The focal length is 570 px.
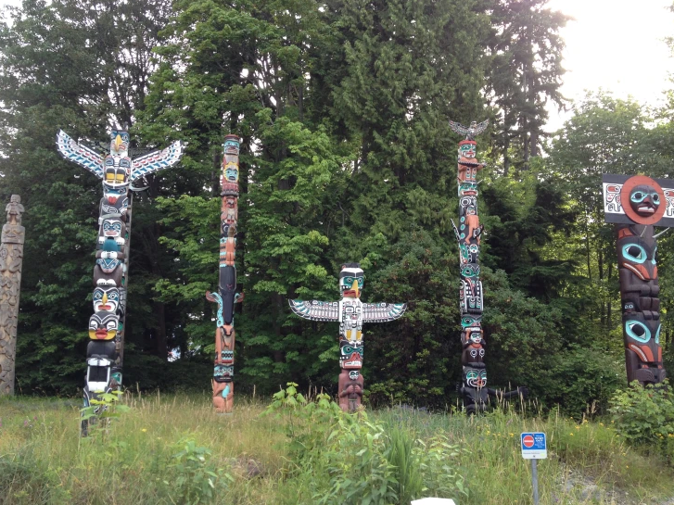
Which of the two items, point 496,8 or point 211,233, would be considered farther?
point 496,8

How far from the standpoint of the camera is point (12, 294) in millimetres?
12721

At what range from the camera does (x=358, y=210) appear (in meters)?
16.0

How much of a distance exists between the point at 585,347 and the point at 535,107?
32.9 feet

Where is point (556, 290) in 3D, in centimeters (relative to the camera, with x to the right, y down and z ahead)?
(651, 113, 1683)

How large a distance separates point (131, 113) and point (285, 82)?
597cm

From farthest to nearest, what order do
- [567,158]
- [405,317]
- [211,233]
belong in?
[567,158]
[211,233]
[405,317]

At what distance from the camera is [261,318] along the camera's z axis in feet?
50.3

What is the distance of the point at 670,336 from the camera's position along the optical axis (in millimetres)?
17959

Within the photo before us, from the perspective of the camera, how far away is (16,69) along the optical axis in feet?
58.0

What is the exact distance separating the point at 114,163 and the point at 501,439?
23.8 feet

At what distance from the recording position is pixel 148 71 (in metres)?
19.8

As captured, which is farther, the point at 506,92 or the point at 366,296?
the point at 506,92

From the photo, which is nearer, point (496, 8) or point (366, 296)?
point (366, 296)

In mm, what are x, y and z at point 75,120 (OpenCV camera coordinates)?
(-7612, -3833, 16522)

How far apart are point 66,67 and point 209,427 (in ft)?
49.0

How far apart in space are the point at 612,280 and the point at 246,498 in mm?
16499

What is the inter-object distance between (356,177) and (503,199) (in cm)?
473

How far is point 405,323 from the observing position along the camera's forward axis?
12809 millimetres

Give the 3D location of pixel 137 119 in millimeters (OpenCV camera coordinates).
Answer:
(-5919, -3936, 16850)

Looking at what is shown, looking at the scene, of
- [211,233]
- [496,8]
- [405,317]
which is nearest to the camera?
[405,317]

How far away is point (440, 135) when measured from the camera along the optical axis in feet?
54.1

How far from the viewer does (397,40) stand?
1717 centimetres
